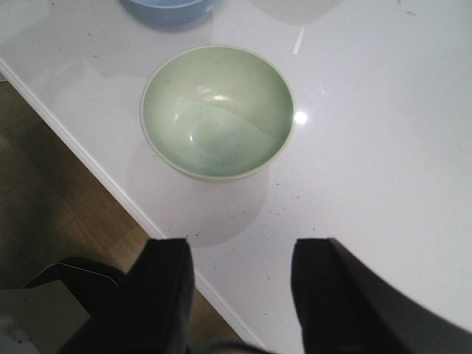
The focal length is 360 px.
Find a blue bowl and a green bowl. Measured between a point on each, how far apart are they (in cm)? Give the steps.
Blue bowl: at (166, 12), depth ~ 38.3 cm
Green bowl: at (217, 105), depth ~ 36.0 cm
Difference in the image plane ~ 11.4 cm
Depth difference = 38.3 - 36.0 = 2.3 cm
Distance = sqrt(difference in the image plane**2 + depth difference**2) = sqrt(11.4**2 + 2.3**2) = 11.6 cm
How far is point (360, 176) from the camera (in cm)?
35.9
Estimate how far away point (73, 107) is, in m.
0.373
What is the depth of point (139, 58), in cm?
39.9
